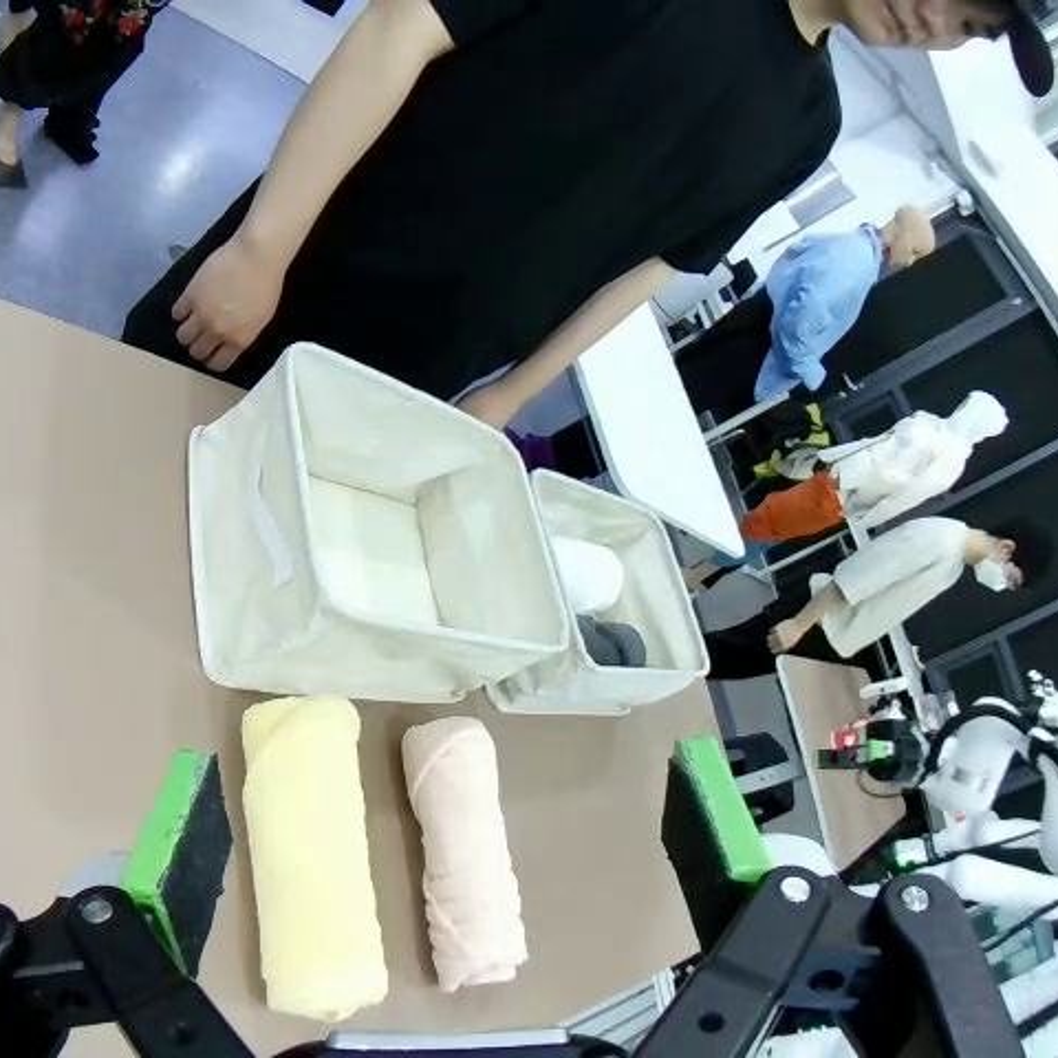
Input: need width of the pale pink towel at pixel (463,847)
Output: It's about 6.5 centimetres across.
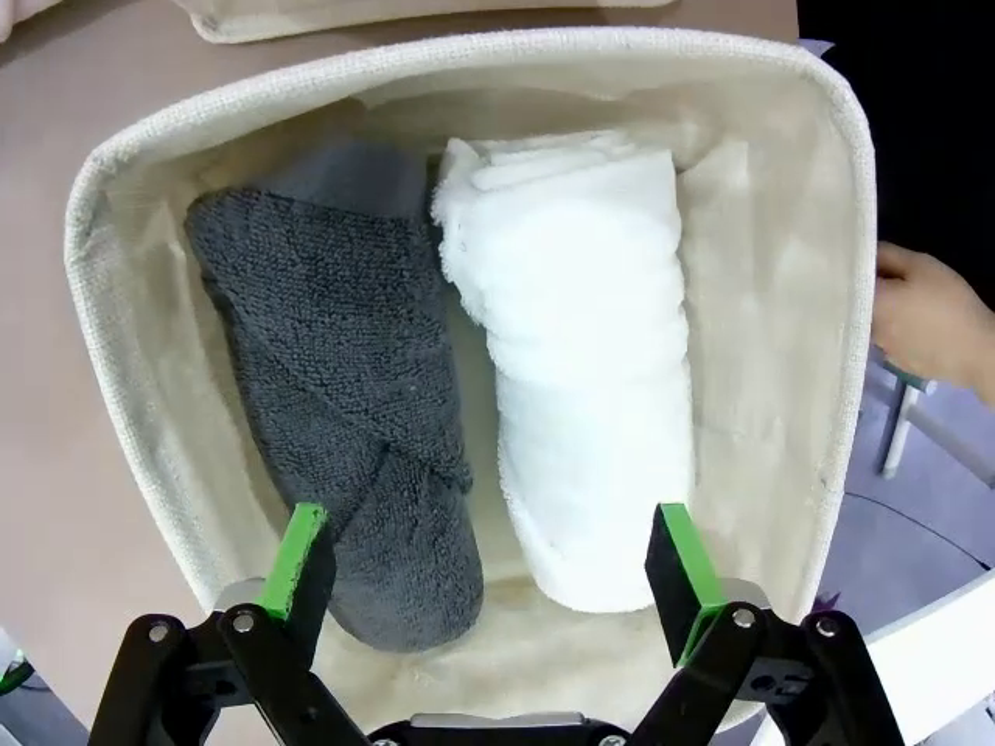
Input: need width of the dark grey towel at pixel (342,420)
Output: It's about 7.4 centimetres across.
